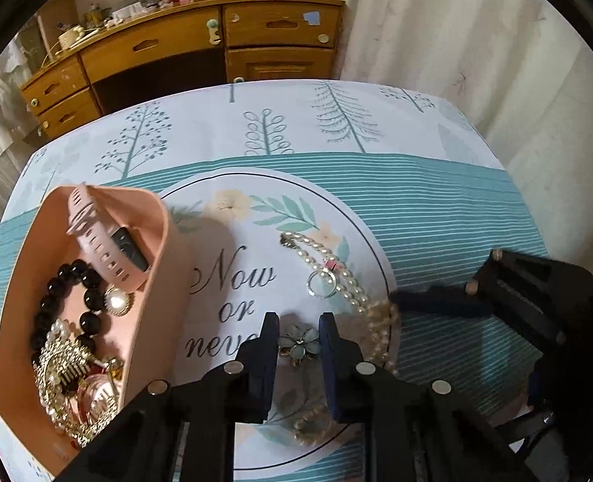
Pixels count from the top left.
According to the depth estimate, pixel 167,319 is 10.9 centimeters from the camera.
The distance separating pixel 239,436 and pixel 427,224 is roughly 18.9 centimeters.
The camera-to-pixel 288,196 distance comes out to 17.2 centimeters.
